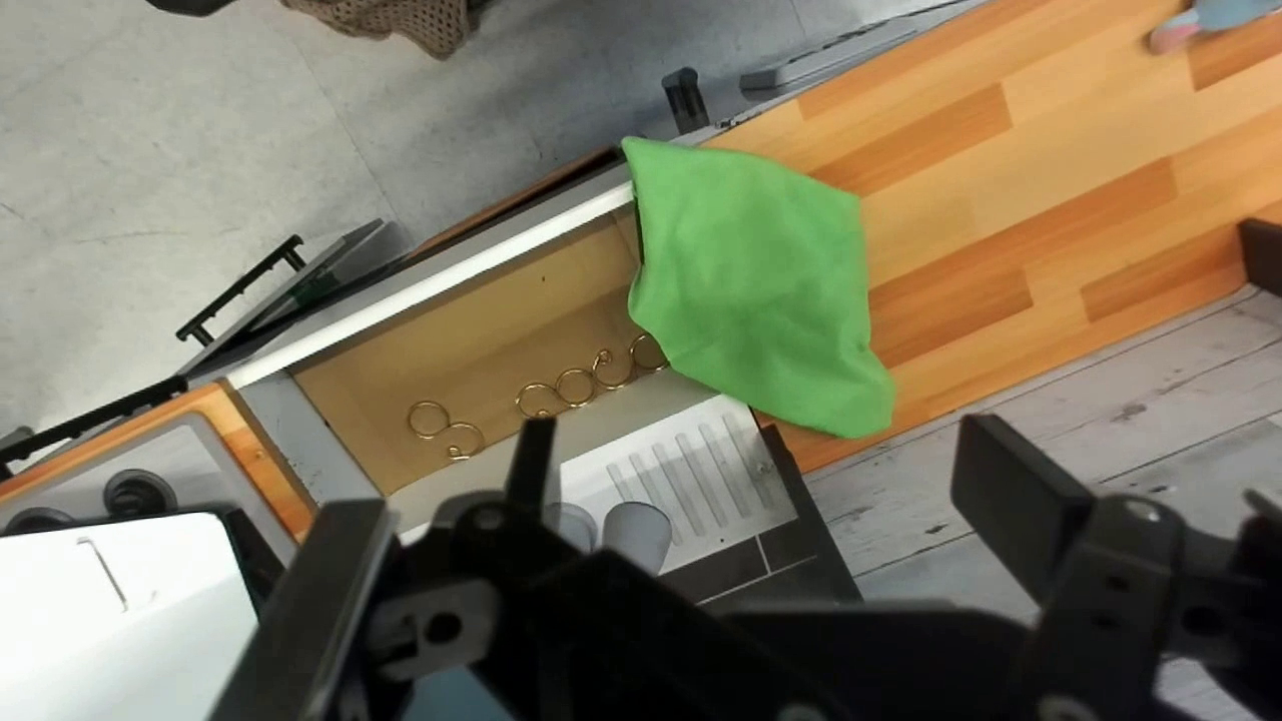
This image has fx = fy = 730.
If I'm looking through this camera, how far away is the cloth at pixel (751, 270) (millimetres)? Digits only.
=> 487
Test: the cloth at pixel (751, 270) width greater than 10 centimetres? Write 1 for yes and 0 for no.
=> 1
